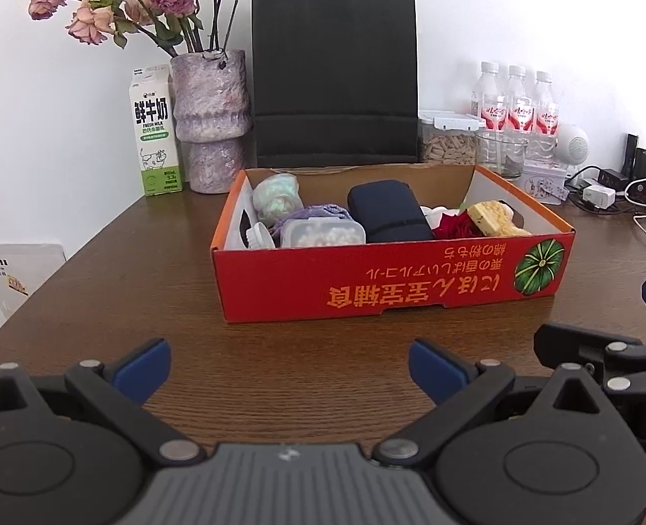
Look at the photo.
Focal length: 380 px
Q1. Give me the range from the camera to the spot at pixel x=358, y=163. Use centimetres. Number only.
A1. 59

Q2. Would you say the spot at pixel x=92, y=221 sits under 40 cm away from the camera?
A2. no

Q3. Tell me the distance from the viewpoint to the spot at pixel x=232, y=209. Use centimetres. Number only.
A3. 36

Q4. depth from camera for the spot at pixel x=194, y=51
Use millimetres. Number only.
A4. 502

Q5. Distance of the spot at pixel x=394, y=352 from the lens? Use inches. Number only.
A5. 11

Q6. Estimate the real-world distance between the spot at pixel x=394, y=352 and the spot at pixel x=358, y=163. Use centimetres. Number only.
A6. 38

